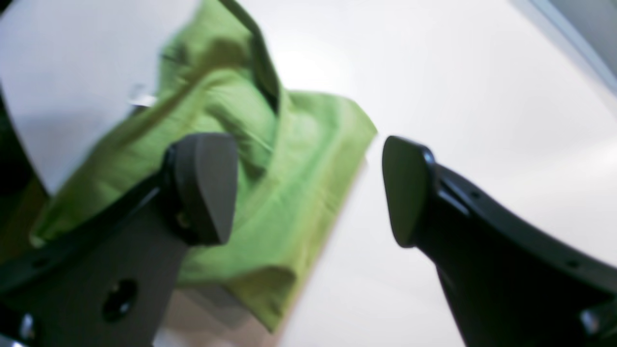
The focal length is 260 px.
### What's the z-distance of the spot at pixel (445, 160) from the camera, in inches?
about 11.6 inches

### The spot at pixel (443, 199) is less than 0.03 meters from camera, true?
no

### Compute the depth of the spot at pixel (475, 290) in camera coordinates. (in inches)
about 2.5 inches

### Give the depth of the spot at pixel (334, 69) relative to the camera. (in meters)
about 0.301 meters

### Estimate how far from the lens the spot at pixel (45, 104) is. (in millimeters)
about 219 millimeters

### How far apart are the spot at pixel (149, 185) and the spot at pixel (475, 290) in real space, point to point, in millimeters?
about 90 millimeters

